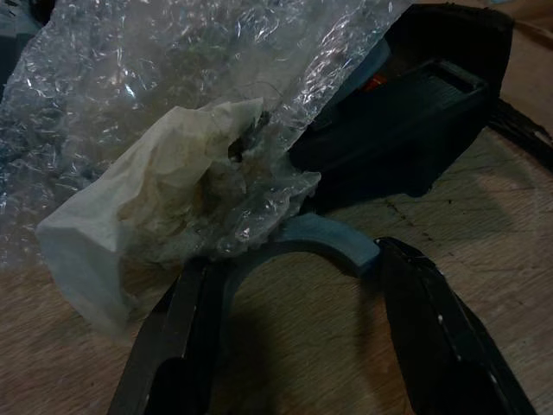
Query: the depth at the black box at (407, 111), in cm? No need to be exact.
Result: about 10 cm
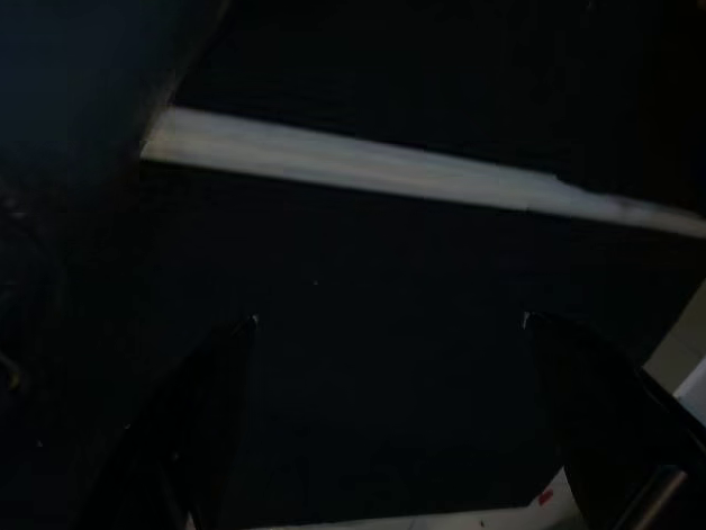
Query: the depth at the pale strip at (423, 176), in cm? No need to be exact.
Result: about 33 cm
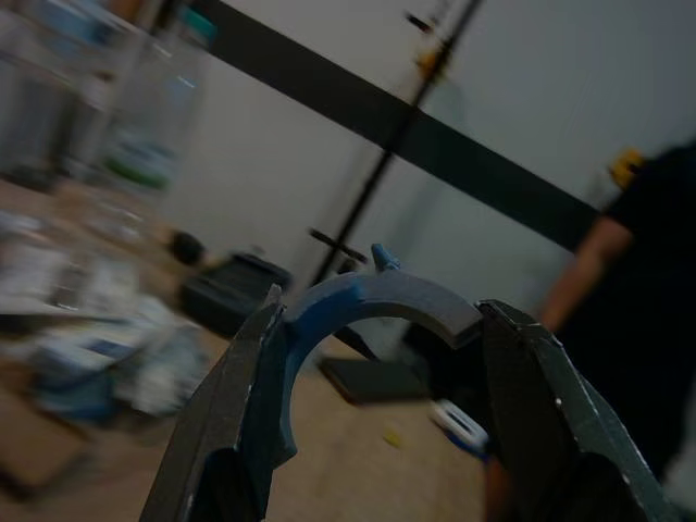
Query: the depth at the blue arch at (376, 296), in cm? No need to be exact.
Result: about 11 cm
